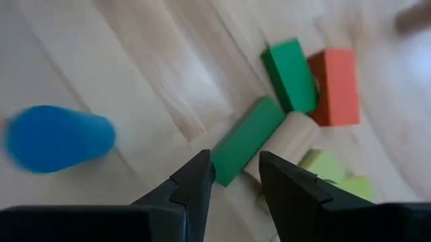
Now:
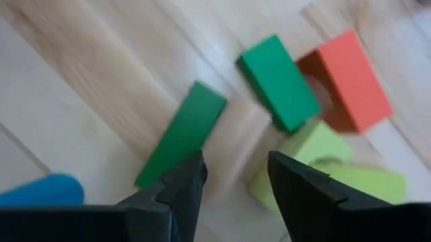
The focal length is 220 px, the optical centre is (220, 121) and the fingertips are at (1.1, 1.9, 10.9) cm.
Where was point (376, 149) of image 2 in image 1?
[347, 145]
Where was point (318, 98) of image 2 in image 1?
[316, 96]
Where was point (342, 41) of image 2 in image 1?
[340, 53]
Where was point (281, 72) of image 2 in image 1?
[296, 70]
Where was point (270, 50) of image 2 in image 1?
[291, 50]
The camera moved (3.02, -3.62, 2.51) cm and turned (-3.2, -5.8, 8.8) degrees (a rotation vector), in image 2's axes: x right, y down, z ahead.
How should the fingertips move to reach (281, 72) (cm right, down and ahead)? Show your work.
Match in image 1: (296, 70)
Lens distortion: small
Without the rotation = (296, 70) rotated by (3.2, 5.8, -8.8) degrees = (313, 41)
Parallax in x = 313 - 281 = 32 px
Pixels from centre = 313 - 220 = 93 px
Depth = (focal length * move right - pixels from centre * move ahead) / parallax = (220 * 3.02 - 93 * 2.51) / 32 = (664.4 - 233.43) / 32 = 430.97 / 32 = 13.5 cm
Right of the camera = (x - centre x) * depth / focal length = (281 - 220) * 13.5 / 220 = 3.7 cm
Down from the camera = (y - centre y) * depth / focal length = (72 - 121) * 13.5 / 220 = -3.0 cm
Offset = (right, down, depth) - fingertips = (3.7, -3.0, 13.5) - (1.1, 1.9, 10.9) = (2.6, -4.9, 2.6) cm
Would closing now pinch that exact spot? no
